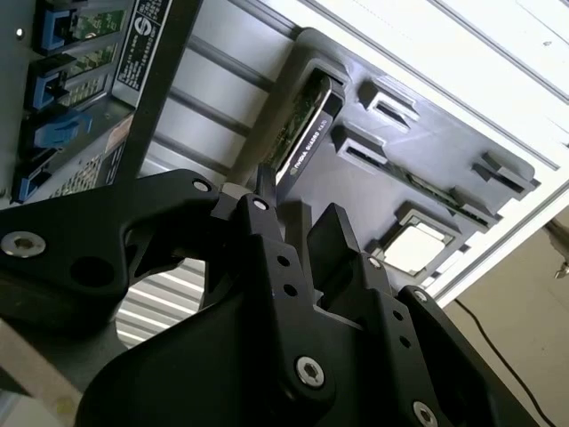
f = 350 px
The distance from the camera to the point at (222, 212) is 0.11 metres.
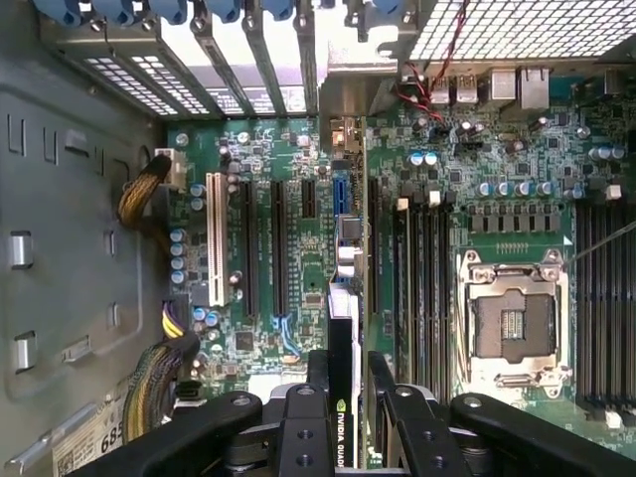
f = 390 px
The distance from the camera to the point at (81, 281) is 0.18 metres.
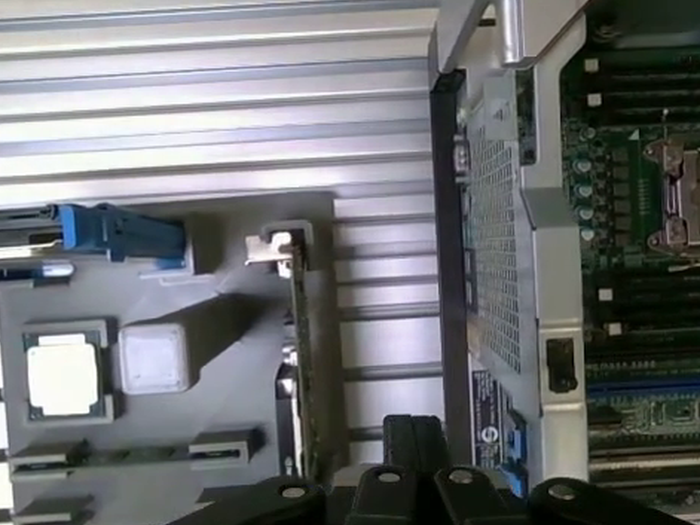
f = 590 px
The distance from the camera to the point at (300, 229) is 0.34 metres.
